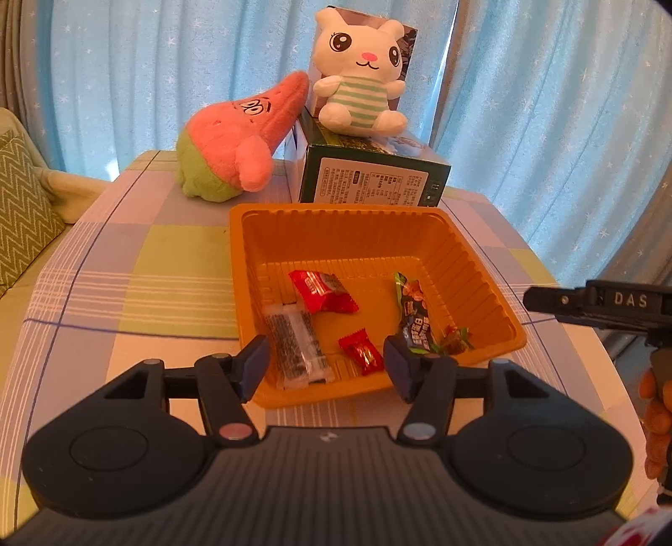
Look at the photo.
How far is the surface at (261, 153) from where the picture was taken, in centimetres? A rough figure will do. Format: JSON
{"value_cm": 39}
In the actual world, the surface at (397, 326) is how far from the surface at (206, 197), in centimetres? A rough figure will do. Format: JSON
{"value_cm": 31}
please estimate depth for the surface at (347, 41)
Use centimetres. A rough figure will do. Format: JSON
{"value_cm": 31}
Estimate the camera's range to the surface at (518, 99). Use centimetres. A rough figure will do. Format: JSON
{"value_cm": 56}
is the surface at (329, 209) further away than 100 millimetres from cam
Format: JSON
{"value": true}
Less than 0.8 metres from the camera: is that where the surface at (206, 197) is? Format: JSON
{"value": true}
